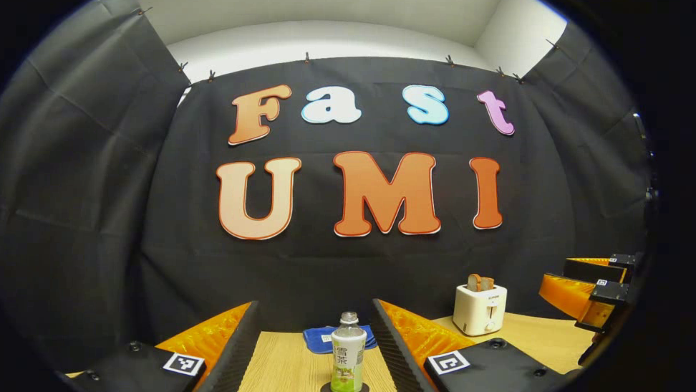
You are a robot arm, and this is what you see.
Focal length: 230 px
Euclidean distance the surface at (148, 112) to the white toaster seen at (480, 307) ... 150.3 centimetres
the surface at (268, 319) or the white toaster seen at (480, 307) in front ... the white toaster seen at (480, 307)
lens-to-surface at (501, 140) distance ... 84.9 centimetres
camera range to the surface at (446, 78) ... 101.3 centimetres
